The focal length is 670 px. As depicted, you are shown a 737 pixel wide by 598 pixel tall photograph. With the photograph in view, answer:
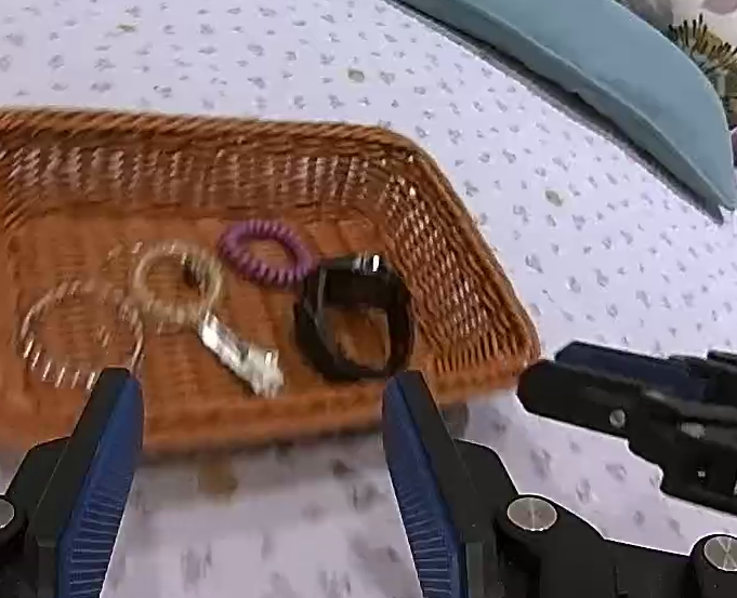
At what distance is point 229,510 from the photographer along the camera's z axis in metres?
0.29

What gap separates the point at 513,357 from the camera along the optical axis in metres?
0.35

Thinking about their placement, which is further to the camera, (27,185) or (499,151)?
(499,151)

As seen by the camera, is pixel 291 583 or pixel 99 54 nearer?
pixel 291 583

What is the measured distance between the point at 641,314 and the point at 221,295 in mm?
407

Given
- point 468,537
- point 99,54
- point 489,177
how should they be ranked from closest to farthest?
point 468,537 < point 99,54 < point 489,177

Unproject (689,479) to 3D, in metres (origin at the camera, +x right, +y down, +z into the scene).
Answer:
(0.088, 0.050, 0.162)

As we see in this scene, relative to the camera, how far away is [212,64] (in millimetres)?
556

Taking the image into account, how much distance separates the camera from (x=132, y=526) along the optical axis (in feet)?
0.86

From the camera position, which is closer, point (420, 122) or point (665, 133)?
point (420, 122)

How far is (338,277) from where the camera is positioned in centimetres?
34.8

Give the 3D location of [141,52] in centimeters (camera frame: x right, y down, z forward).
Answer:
(-18.4, -20.1, 49.8)

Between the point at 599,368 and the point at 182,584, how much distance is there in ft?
0.62

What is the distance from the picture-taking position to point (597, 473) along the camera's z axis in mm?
401

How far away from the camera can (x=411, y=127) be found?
1.973 ft

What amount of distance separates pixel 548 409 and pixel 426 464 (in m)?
0.14

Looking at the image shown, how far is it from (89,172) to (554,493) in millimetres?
324

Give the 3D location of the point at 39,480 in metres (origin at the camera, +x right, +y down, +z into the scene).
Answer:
(-0.044, 0.027, 0.082)

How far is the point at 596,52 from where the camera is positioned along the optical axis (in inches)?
28.98

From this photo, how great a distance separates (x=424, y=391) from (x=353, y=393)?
0.17 m

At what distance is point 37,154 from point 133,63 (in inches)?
7.62

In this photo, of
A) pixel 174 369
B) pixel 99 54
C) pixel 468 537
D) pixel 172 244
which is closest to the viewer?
pixel 468 537

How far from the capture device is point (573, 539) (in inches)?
3.11
